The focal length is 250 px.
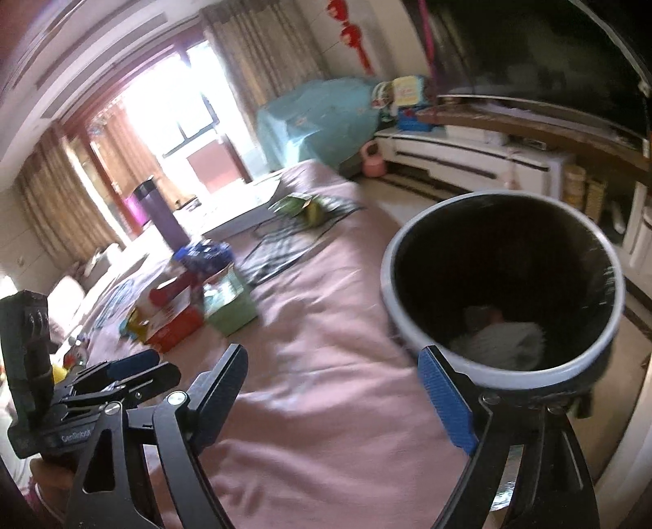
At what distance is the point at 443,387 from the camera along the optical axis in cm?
8.4

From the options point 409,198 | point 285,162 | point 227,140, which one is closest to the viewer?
point 409,198

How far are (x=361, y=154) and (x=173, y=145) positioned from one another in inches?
122.90

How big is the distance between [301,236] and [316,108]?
63.79 inches

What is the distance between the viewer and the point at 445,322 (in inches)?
8.79

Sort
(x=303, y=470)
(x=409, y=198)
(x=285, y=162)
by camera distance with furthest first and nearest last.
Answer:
(x=285, y=162)
(x=409, y=198)
(x=303, y=470)

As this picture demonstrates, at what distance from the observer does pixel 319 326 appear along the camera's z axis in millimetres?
204

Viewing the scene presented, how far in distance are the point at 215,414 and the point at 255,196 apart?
47.3cm

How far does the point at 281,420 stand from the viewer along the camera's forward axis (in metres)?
0.15

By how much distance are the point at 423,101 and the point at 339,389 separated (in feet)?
4.82

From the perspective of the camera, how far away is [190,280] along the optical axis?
31.6 cm

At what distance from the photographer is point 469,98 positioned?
86.8 cm

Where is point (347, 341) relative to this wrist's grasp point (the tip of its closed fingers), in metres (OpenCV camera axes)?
(0.011, 0.010, 0.052)

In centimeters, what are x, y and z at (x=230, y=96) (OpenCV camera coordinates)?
(-98.1, -177.4, 181.1)

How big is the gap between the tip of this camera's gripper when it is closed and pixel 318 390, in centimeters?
5.1

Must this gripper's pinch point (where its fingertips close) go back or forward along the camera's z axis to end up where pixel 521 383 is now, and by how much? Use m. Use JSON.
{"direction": "back", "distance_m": 0.038}

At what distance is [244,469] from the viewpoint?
130mm

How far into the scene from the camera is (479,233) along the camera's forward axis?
23.0 centimetres

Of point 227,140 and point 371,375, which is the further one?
point 227,140

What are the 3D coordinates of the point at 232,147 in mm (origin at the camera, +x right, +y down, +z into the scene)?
(-1000, -1327, 2145)

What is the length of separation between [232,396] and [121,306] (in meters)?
0.58

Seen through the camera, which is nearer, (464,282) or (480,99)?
(464,282)

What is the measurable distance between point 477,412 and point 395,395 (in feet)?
0.26

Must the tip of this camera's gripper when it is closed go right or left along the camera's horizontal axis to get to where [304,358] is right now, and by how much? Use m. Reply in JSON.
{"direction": "left", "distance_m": 0.022}

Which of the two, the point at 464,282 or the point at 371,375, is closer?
the point at 371,375

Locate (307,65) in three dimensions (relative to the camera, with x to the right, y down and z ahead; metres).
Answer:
(-0.233, -2.109, 1.799)

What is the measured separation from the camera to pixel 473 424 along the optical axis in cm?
6.0
